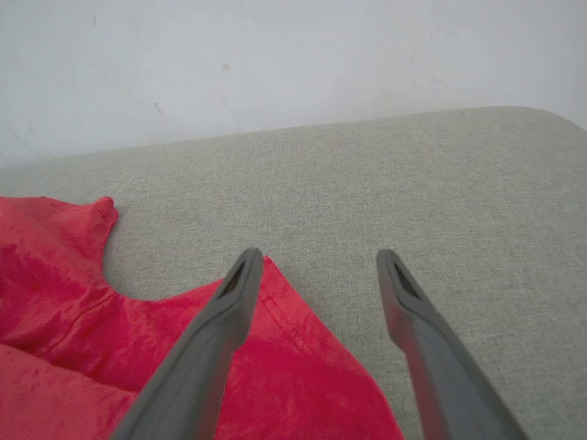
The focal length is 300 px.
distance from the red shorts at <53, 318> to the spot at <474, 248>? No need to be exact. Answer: Somewhere around 27cm.
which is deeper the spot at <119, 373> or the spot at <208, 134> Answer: The spot at <208, 134> is further away.
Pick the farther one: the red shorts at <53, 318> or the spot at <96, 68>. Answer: My answer is the spot at <96, 68>.
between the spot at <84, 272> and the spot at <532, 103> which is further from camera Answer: The spot at <532, 103> is more distant.
